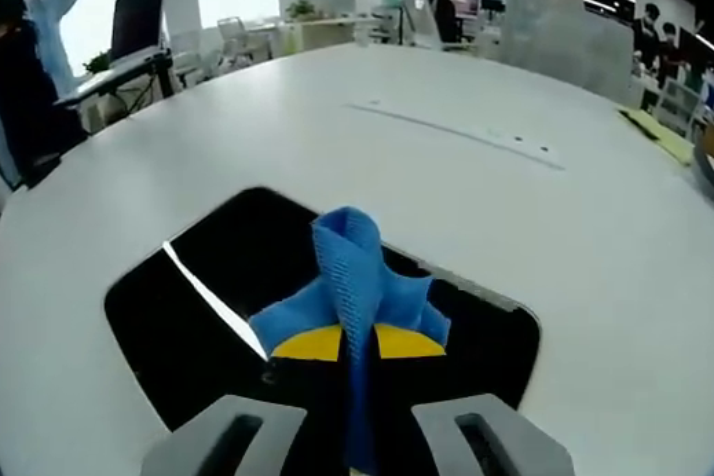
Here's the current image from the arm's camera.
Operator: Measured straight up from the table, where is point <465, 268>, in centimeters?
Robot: 0.0
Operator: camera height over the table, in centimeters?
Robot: 13.5
